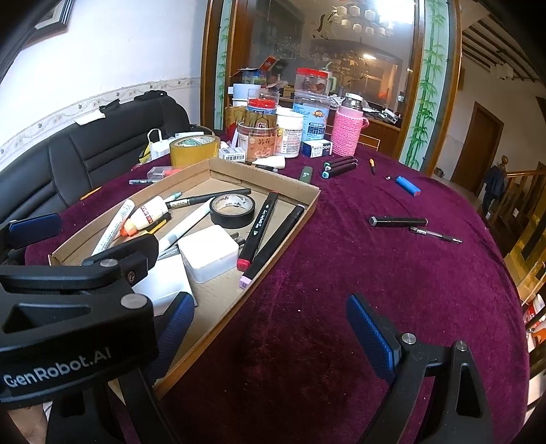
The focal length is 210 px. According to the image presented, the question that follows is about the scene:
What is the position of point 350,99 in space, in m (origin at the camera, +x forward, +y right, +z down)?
(0.444, 0.217, -0.364)

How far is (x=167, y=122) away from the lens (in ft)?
3.80

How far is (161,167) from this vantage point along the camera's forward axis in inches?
14.32

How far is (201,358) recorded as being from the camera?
0.14m

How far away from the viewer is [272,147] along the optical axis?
0.41 m

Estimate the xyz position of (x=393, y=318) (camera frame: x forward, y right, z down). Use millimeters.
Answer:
(179, 129, 86)

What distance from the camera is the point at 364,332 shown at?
0.271ft

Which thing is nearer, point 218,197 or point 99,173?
point 218,197

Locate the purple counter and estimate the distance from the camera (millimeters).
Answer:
(375, 290), 207 millimeters

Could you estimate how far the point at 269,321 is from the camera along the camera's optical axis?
17.3cm

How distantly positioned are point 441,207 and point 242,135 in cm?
51.5

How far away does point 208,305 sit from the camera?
173mm

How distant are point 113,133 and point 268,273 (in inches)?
49.06

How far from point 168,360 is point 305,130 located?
0.55 metres

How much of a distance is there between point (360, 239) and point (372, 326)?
0.703 feet

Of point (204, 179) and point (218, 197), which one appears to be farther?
point (204, 179)

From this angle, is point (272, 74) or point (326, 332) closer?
point (326, 332)

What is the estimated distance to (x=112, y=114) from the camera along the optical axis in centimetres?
80.3
